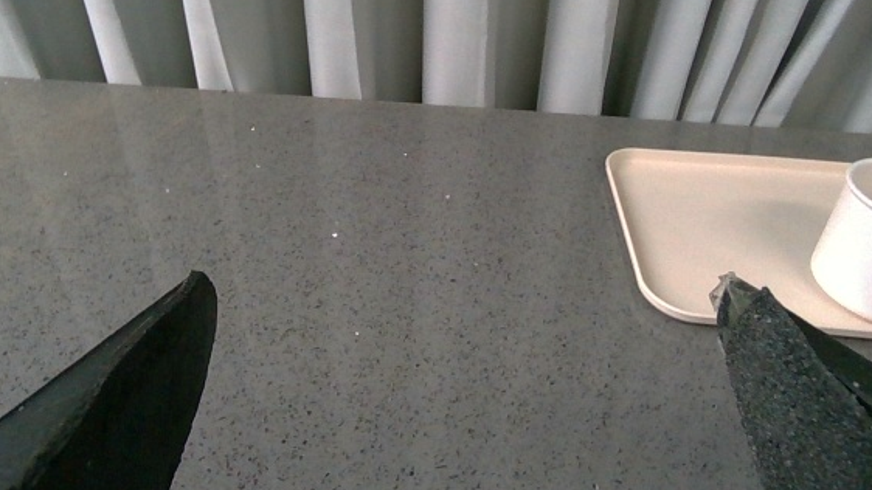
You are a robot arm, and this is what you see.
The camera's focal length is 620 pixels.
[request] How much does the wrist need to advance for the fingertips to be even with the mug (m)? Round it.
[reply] 0.24 meters.
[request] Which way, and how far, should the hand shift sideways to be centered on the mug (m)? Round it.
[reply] Right by 0.29 meters.
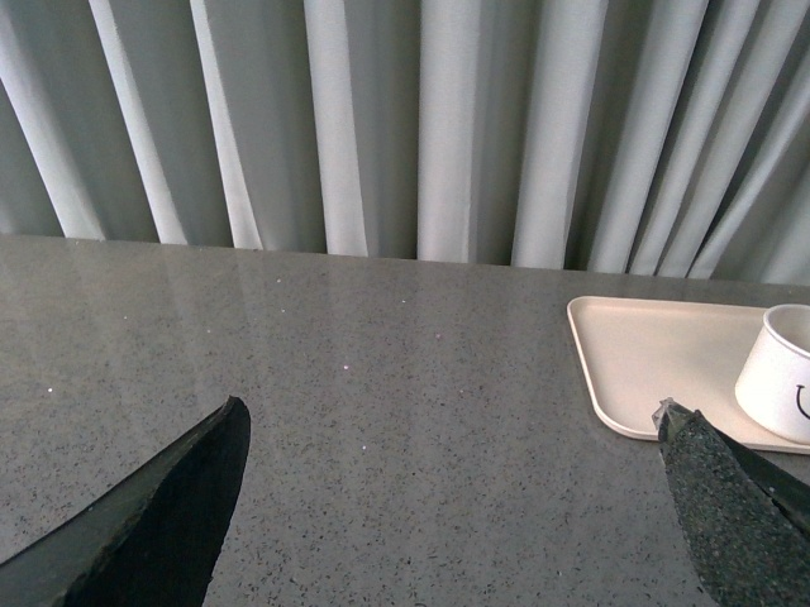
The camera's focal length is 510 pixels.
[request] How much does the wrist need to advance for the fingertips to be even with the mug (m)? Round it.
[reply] 0.24 meters.
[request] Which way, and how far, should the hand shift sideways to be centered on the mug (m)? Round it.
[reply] Right by 0.28 meters.
